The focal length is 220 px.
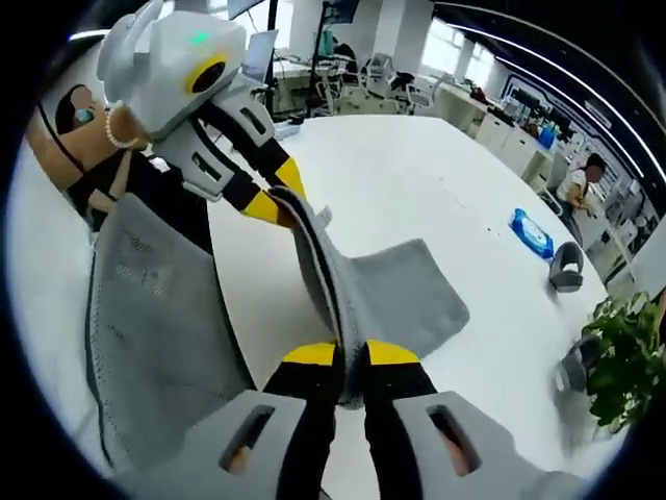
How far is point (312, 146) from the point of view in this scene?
1.957 feet

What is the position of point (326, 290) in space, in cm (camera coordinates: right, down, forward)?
(-1.1, 2.8, 12.8)

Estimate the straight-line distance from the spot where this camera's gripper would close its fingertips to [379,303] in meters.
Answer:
0.21

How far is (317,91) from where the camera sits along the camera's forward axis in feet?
6.36

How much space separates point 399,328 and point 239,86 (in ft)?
1.14

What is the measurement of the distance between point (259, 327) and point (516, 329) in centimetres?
46.9

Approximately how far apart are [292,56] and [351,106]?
120.9cm

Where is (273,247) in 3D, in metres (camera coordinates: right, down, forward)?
(-0.123, 0.007, 0.366)

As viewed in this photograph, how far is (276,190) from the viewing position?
0.551 ft

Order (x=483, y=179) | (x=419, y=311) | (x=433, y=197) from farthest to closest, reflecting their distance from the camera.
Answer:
(x=483, y=179) > (x=433, y=197) > (x=419, y=311)

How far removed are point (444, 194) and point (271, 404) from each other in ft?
1.96

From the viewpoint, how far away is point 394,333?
0.30 meters

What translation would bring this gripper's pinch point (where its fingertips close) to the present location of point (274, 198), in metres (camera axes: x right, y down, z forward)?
(-0.067, -0.091, 0.038)

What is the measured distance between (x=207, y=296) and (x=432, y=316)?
0.36m

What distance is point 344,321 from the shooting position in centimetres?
11.0

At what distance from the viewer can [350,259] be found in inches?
14.58

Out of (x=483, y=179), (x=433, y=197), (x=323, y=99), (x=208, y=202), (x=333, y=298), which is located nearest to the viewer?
(x=333, y=298)

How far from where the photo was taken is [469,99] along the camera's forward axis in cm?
234.4

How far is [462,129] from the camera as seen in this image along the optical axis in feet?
9.89

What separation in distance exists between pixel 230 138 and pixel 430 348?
36.1cm

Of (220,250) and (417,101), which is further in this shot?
(417,101)

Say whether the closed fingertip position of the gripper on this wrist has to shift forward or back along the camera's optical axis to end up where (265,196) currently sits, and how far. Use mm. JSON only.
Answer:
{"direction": "forward", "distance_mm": 32}

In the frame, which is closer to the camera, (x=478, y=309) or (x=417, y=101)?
(x=478, y=309)

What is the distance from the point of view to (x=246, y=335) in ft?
0.88

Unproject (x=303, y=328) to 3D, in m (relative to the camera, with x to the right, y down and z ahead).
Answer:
(-0.058, 0.120, 0.289)

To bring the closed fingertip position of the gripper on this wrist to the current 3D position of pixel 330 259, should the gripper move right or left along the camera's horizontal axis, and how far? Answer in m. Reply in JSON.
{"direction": "left", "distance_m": 0.020}

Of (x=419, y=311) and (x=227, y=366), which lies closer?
(x=227, y=366)
